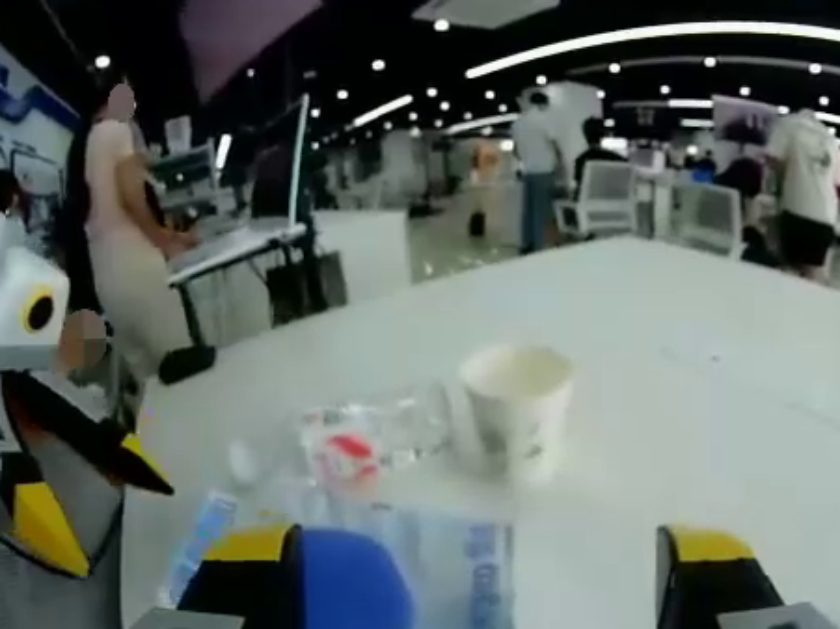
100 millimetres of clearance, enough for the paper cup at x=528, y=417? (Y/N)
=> Y
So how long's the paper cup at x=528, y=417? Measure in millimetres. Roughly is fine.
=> 93 millimetres
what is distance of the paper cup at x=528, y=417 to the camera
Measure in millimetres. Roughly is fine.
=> 232 millimetres
